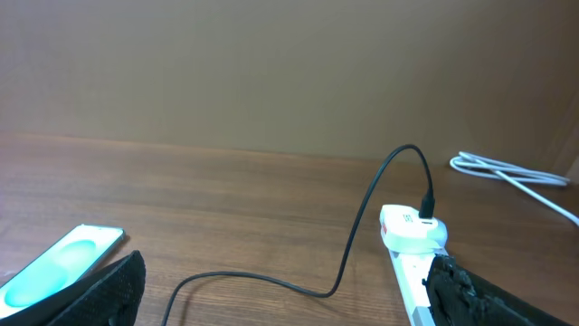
tool tip to the phone along axis: 18.8 centimeters
the phone left/right of gripper: left
